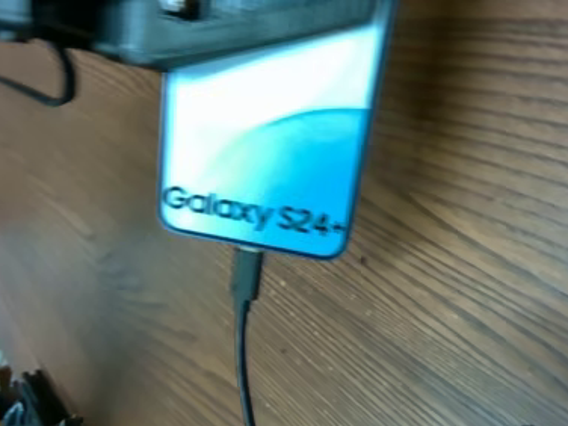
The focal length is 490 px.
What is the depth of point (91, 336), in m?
0.48
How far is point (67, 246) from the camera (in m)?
0.51
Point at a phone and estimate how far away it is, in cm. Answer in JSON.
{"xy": [268, 108], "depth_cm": 16.9}
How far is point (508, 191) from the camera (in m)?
0.21
